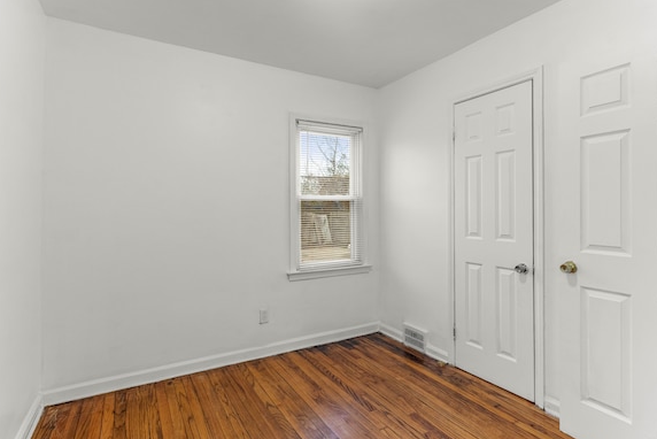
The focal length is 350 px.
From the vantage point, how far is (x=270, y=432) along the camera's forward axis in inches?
82.1

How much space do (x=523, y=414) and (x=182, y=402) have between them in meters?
2.22

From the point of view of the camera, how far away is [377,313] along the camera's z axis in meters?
3.83

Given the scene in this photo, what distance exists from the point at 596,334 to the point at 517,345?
1.91 ft

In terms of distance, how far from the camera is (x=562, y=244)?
2097mm

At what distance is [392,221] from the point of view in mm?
3623

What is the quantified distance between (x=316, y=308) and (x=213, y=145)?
5.83ft

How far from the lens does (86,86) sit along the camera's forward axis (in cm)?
249

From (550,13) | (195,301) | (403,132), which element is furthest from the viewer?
(403,132)

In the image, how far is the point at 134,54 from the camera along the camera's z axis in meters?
2.63

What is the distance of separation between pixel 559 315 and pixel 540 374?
0.47 m

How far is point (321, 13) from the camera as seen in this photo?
2.33 metres

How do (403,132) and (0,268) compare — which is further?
(403,132)

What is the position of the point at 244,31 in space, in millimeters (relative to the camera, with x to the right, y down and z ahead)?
(-613, -1364, 2565)

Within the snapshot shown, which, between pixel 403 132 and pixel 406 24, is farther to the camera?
pixel 403 132

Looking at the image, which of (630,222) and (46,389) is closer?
(630,222)

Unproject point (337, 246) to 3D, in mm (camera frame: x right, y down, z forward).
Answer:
(90, 277, 3643)

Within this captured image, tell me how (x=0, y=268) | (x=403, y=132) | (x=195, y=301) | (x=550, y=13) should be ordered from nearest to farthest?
(x=0, y=268), (x=550, y=13), (x=195, y=301), (x=403, y=132)

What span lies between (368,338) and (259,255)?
4.68 feet

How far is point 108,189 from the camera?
256 centimetres

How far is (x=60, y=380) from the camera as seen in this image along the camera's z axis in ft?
7.95

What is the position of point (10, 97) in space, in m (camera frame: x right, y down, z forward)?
(-1.59, -0.61, 1.78)

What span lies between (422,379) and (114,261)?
96.4 inches
